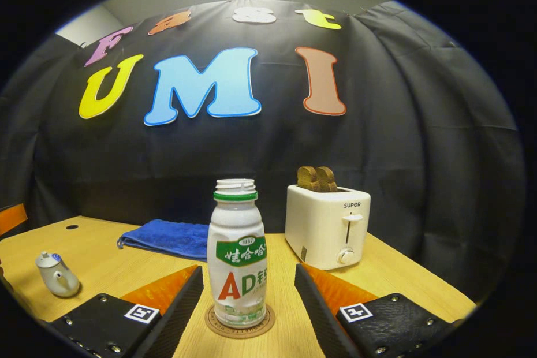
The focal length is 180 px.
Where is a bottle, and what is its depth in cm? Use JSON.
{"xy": [237, 254], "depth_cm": 14.5}
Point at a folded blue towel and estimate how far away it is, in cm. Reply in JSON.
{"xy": [161, 237], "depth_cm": 43.0}
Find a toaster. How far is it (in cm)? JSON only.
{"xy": [325, 225], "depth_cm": 27.8}
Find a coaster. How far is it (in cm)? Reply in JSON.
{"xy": [240, 326], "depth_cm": 15.5}
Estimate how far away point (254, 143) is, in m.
0.484
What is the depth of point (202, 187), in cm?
51.4
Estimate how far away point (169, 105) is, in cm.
46.5
